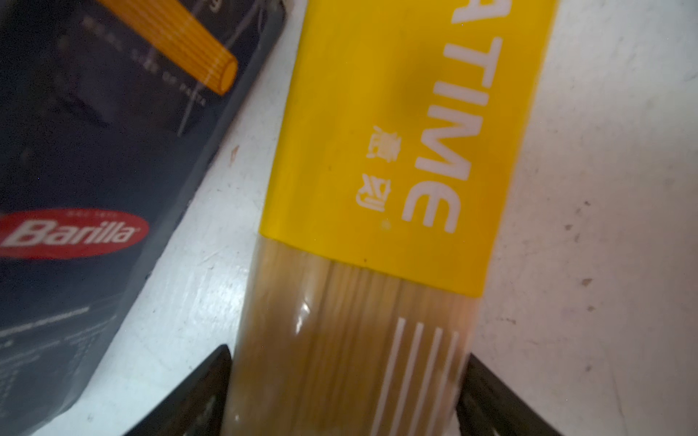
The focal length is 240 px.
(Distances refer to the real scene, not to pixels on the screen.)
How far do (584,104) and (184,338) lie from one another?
184mm

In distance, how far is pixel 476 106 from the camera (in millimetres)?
67

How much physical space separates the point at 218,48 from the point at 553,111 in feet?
0.402

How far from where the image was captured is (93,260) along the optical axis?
0.077 metres

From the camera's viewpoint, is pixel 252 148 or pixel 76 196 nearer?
pixel 76 196

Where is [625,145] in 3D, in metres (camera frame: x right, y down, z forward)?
(0.109, -0.025, 0.091)

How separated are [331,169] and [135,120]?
5.6 cm

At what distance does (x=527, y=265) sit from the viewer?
0.310 ft

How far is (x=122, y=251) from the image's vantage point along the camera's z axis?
0.085 m

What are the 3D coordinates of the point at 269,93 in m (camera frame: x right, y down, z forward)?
(-0.028, -0.049, 0.103)

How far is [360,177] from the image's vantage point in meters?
0.067

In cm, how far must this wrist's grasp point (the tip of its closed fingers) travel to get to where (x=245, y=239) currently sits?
5.6

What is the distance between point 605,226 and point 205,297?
16.1 cm

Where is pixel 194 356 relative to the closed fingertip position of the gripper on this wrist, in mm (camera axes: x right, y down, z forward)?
(-60, 7, 12)

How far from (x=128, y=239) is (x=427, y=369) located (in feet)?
0.341

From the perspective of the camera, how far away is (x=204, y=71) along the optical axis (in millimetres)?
78

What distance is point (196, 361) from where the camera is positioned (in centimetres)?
10.7

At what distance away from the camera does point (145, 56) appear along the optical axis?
2.50 inches

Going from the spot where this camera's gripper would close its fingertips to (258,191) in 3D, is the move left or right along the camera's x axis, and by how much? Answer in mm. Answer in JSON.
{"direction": "left", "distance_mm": 31}

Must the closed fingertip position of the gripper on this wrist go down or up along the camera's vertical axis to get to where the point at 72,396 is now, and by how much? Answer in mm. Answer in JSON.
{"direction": "down", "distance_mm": 20}

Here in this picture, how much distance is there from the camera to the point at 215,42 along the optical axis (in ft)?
0.252

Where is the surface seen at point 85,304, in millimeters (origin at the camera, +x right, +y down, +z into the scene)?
(-84, 28, 83)

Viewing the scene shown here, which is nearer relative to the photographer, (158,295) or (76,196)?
(76,196)

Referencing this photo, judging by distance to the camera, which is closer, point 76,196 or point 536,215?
point 76,196

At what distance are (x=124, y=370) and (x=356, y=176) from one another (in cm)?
13.2
